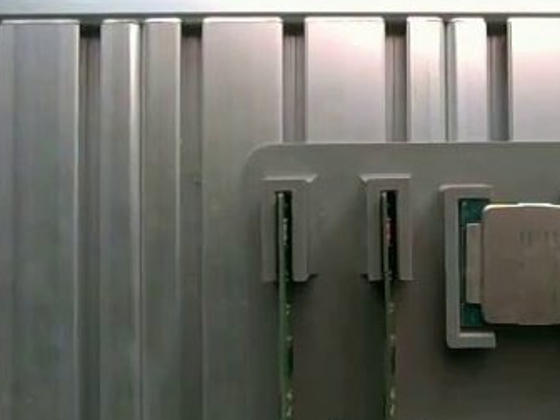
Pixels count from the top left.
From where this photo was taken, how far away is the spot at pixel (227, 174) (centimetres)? 25.7
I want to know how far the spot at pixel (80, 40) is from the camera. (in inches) 10.5
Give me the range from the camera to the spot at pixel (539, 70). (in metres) 0.247
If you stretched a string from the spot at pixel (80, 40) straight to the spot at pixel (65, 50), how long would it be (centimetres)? 0.8
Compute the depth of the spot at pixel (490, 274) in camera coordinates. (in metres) 0.227
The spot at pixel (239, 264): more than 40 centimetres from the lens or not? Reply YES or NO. NO
